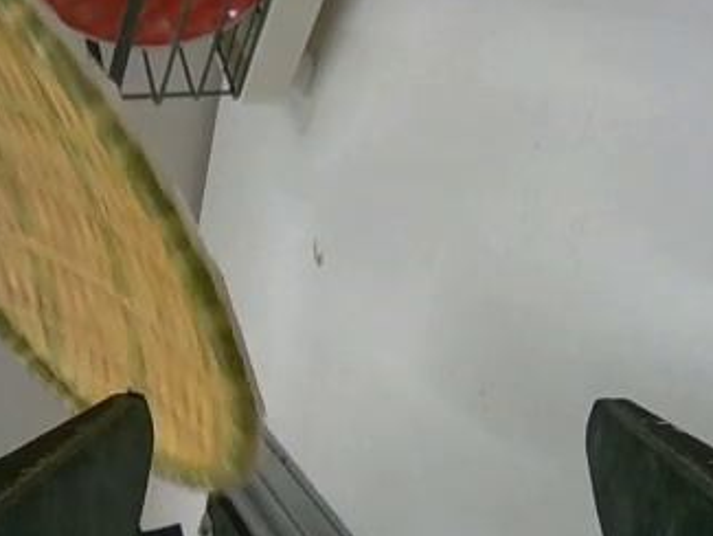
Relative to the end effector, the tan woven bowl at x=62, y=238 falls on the left.
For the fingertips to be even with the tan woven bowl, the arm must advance 8 cm.
